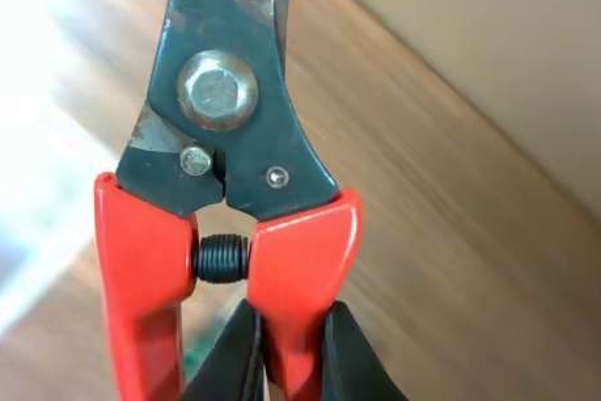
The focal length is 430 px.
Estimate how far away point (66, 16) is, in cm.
37.9
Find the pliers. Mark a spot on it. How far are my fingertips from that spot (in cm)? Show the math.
Where the fingertips would meet: at (293, 319), depth ≈ 9.5 cm
Pliers: at (218, 146), depth ≈ 7.6 cm
Forward = object depth - fingertip depth = 7.6 - 9.5 = -1.9 cm
Right of the fingertips ≈ -1.3 cm
Down from the fingertips ≈ -3.8 cm
Distance = √(forward² + right² + down²) = √((-1.9)² + (-1.3)² + (-3.8)²) = 4.4 cm
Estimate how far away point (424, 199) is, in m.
0.452
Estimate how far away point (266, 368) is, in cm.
8.6
